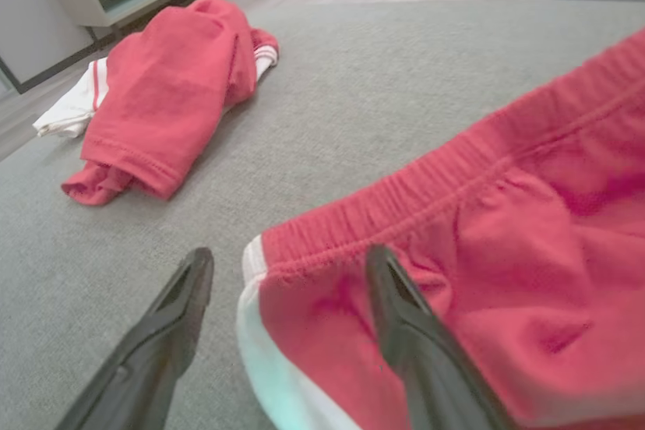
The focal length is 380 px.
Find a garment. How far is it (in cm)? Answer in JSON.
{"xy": [180, 65], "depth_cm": 24.8}
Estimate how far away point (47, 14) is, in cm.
180.1
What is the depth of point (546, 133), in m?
0.118
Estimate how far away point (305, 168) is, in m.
0.207
